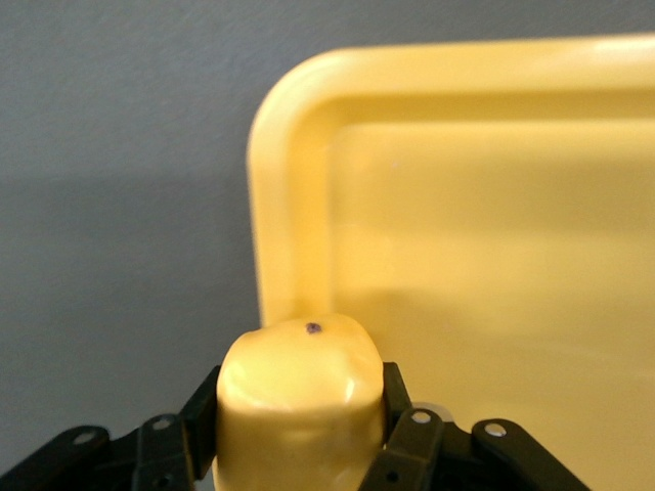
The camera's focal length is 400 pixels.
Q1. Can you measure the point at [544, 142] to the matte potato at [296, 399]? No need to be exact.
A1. roughly 0.13m

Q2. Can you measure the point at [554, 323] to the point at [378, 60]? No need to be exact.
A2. roughly 0.13m

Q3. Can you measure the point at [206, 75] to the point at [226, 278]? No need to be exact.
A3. roughly 0.09m

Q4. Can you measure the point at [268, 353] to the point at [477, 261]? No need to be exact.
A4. roughly 0.10m

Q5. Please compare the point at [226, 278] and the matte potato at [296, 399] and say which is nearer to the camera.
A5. the matte potato at [296, 399]

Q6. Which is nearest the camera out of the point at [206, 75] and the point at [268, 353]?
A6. the point at [268, 353]

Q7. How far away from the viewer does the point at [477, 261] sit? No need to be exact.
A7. roughly 0.17m

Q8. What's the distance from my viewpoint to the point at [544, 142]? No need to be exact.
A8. roughly 0.15m

